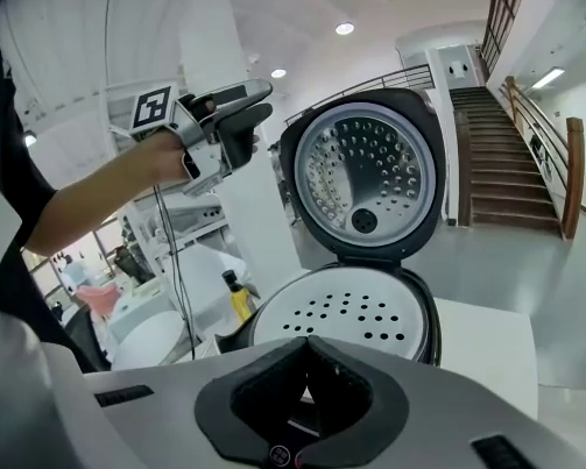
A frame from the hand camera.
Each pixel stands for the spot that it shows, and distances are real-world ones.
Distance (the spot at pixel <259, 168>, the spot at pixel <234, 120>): 64.4 centimeters
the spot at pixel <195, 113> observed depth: 19.5 centimeters
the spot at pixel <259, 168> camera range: 86.5 centimeters
